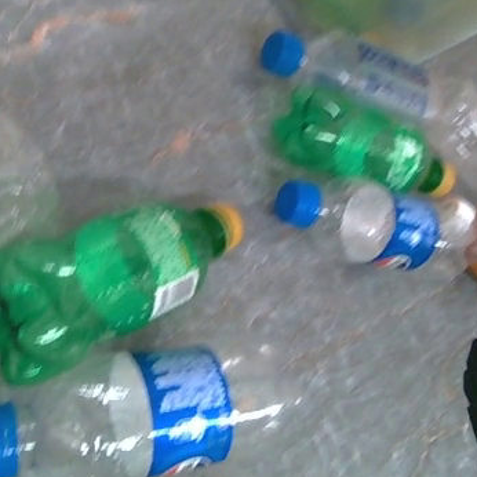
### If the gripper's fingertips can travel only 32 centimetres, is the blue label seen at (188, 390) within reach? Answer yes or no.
yes

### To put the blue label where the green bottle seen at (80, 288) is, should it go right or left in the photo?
left

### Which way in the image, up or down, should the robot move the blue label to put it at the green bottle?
up

